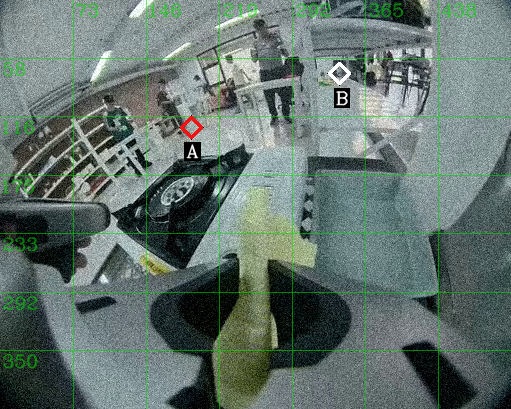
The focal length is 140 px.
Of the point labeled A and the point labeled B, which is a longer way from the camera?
the point labeled A
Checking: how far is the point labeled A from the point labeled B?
3.822 meters
